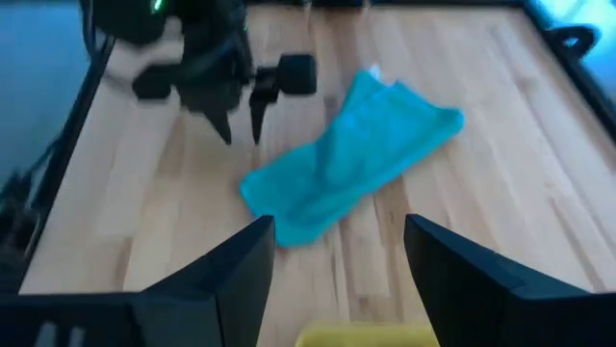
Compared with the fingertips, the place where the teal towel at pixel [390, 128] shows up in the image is higher.
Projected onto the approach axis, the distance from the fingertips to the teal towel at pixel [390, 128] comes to 32 centimeters.
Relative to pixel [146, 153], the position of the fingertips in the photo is lower.
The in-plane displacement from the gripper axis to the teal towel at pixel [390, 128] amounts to 10 centimeters to the right and 3 centimeters down.
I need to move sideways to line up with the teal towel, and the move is 10 centimeters to the right.
